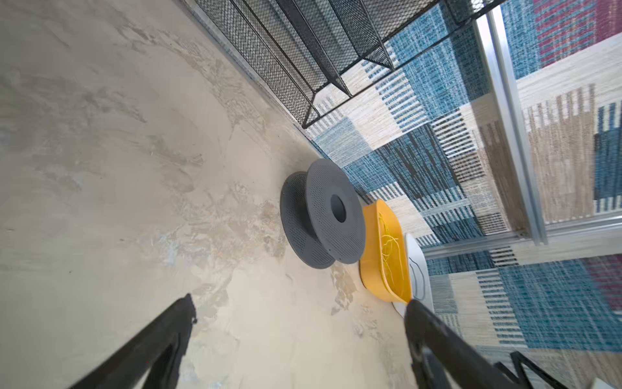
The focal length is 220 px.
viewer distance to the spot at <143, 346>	0.068 m.
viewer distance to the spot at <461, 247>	0.835 m.
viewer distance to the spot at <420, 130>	0.542 m.
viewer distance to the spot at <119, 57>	0.279 m.
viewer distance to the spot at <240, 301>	0.292 m.
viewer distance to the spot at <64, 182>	0.204 m.
